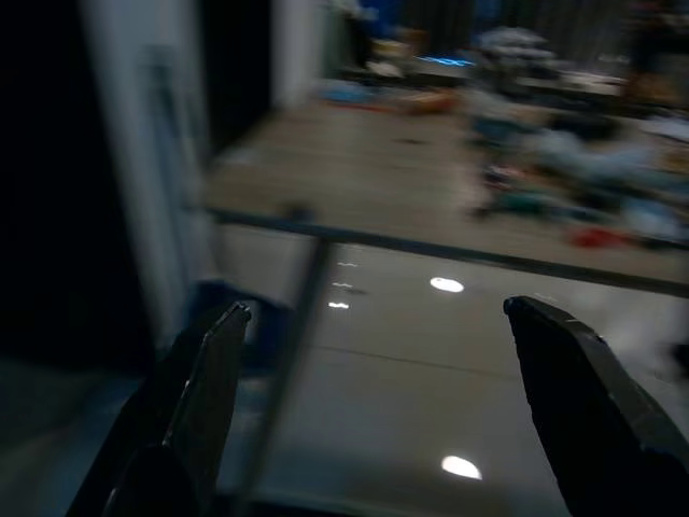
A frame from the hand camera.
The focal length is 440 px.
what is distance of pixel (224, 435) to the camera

Looks like 8.9 cm.

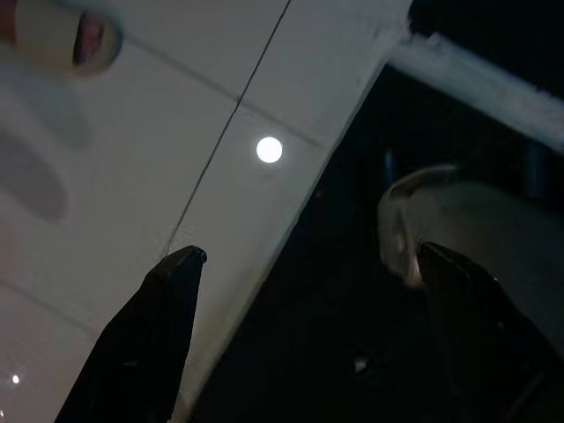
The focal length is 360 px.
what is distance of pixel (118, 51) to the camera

Looks like 50.8 cm.

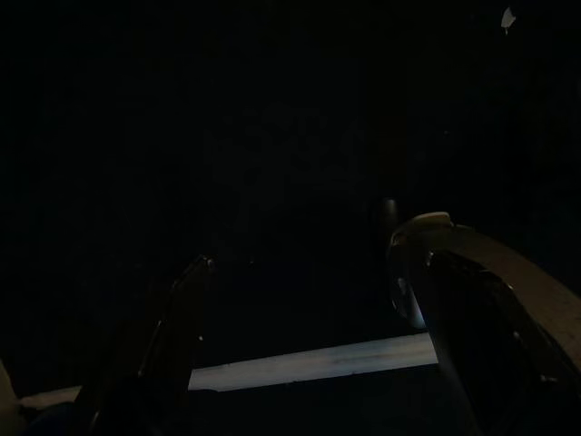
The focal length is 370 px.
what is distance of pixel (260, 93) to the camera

Looks like 50.4 cm.

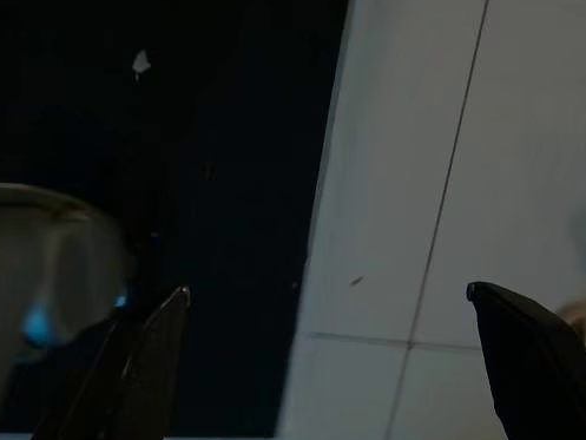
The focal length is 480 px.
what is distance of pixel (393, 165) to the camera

Looks like 59.8 cm.

